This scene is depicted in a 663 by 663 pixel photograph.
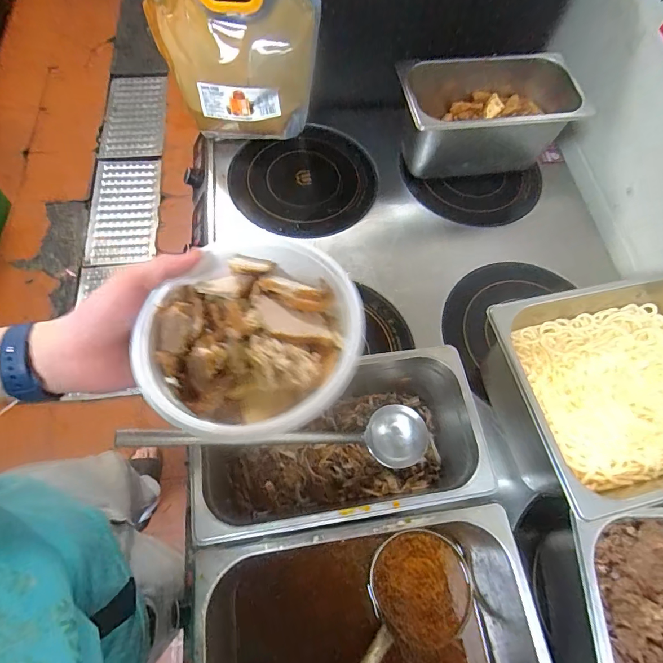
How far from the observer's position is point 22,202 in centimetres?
181.2

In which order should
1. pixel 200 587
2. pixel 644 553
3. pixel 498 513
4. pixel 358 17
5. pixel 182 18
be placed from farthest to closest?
pixel 358 17 → pixel 182 18 → pixel 644 553 → pixel 498 513 → pixel 200 587

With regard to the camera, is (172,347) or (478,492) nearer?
(172,347)

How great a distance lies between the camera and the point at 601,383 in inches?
21.50

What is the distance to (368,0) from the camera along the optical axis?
72.7 centimetres

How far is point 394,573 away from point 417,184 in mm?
680

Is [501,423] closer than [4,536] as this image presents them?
No

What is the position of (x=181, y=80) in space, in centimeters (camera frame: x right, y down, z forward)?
(-28.5, -47.5, 77.9)

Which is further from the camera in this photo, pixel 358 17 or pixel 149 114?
pixel 149 114

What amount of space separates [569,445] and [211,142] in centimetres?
80.8

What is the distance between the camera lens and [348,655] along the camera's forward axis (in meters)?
0.466

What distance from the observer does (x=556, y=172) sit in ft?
2.815

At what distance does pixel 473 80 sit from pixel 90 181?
1.932 m

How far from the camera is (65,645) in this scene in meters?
0.283

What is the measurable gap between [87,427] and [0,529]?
1276mm

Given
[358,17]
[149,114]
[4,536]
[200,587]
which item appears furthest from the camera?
[149,114]

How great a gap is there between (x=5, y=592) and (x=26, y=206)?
2036 millimetres

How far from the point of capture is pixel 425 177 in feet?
2.666

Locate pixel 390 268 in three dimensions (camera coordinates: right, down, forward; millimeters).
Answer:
(100, -107, 700)

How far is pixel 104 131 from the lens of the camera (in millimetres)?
2157

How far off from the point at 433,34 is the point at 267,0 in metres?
0.329

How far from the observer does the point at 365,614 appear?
480 mm

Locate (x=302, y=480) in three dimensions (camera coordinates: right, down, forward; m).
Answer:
(-0.038, 0.193, 0.532)
